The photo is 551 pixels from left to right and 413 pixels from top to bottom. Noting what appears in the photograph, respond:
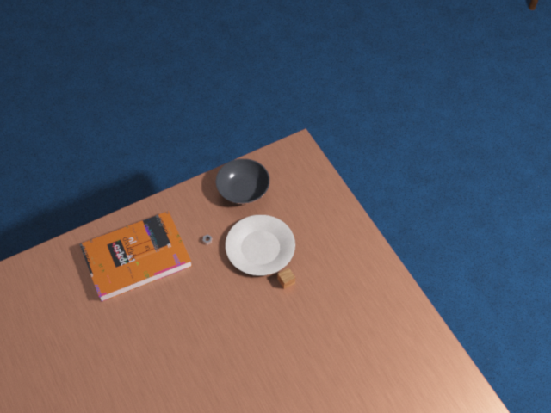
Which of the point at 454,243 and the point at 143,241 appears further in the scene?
the point at 454,243

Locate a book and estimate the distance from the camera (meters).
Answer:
(135, 255), 1.741 meters

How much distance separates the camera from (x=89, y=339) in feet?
5.45

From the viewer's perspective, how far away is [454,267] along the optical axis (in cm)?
245.3

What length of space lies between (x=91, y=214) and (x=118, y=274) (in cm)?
88.6

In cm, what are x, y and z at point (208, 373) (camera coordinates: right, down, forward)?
(-13.8, 34.5, 161.9)

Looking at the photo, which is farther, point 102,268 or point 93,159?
point 93,159

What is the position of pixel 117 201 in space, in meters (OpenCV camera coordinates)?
(-0.520, -0.016, 2.583)

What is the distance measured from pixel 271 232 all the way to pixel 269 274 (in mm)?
114

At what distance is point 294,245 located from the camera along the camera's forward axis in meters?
1.76

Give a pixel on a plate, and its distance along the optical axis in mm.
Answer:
(260,244), 1779 mm

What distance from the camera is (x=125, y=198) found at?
101.96 inches

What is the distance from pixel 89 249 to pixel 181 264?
20.9cm

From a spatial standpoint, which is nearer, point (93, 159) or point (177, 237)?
point (177, 237)

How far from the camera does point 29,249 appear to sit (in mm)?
1776

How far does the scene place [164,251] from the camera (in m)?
1.75

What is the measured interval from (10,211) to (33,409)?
112.5 centimetres

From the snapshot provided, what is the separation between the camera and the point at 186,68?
114.08 inches

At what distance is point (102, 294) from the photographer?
1.69 m
